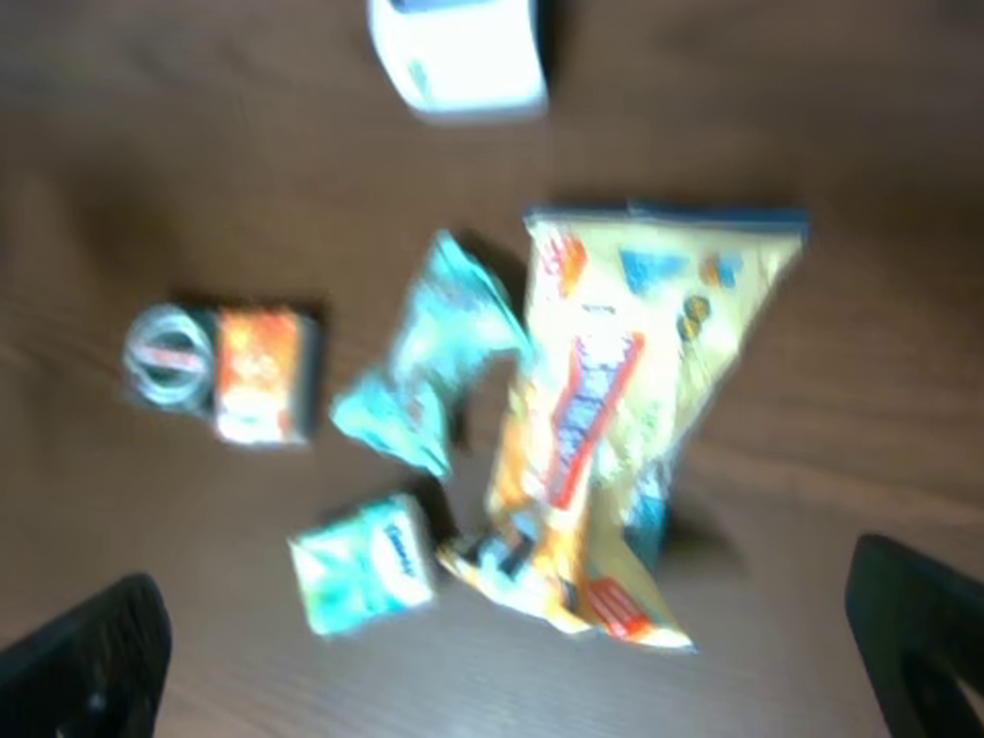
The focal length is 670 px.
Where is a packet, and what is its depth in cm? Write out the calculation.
Location: (459, 329)
Edges: (382, 452), (489, 276)
Size in pixels = sqrt((489 - 382)**2 + (452 - 276)**2) = 206 px
Real size ~ 10.8 cm
Distance from the camera = focal length * real size / size in pixels = 670 * 10.8 / 206 = 35.1 cm
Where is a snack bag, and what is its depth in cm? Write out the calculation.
Location: (650, 282)
Edges: (560, 628), (669, 214)
Size in pixels = sqrt((669 - 560)**2 + (628 - 214)**2) = 428 px
Real size ~ 19.1 cm
Distance from the camera = focal length * real size / size in pixels = 670 * 19.1 / 428 = 29.9 cm
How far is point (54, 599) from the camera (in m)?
0.431
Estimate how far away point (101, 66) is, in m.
0.503
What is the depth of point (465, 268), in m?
0.361
